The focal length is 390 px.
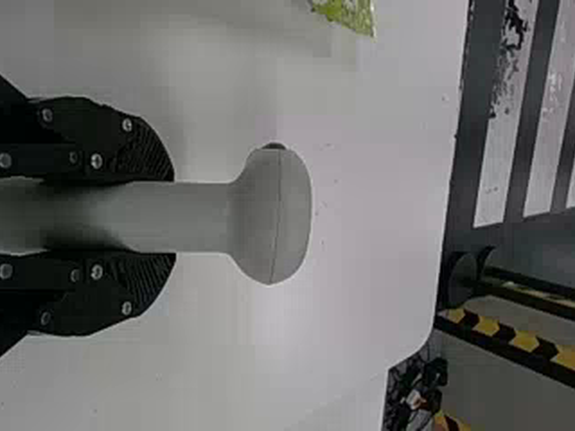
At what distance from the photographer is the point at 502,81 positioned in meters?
2.107

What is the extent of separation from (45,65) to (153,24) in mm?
66

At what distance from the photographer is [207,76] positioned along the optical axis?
0.859 feet

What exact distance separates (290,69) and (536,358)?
1.287 metres

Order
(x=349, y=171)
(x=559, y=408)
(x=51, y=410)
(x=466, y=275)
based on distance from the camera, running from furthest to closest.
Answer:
(x=466, y=275) → (x=559, y=408) → (x=349, y=171) → (x=51, y=410)

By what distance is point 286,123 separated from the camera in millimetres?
309

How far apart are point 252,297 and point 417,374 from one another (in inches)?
80.30

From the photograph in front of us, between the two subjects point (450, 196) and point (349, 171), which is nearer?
point (349, 171)

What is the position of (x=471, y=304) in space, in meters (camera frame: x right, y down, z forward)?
(1.072, 0.519, 2.241)

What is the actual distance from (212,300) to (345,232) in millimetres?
145

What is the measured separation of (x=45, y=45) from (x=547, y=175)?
3332 mm

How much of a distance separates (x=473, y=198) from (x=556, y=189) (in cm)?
140.4

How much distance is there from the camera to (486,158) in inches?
84.89

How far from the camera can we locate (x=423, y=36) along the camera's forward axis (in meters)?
0.397

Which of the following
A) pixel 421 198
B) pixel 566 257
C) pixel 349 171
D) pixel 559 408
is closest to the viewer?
pixel 349 171

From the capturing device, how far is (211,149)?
27.4 centimetres

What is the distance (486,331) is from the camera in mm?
2030

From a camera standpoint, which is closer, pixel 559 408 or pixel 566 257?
pixel 559 408

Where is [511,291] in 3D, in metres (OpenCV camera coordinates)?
(1.133, 0.388, 1.941)

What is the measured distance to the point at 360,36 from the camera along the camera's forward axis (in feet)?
1.118

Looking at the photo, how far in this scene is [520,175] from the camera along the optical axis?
8.208 ft

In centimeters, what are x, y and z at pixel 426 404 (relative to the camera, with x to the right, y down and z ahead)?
(73.8, 100.6, 204.3)
